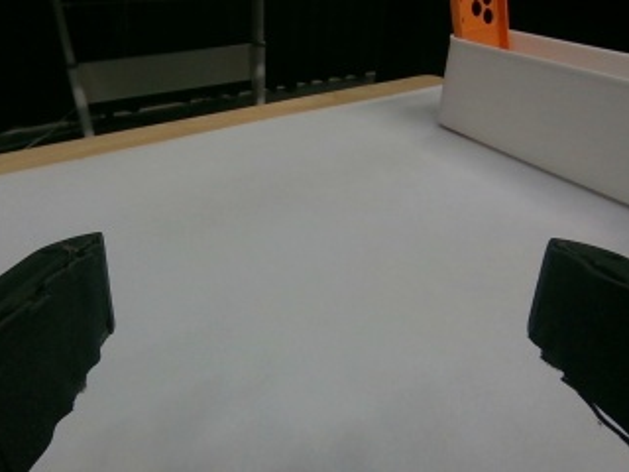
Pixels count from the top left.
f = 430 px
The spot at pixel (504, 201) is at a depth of 0.37 meters.
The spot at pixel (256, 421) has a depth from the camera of 0.19 meters.
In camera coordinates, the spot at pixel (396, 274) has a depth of 0.28 meters.
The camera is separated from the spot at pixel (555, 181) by 0.40 meters.
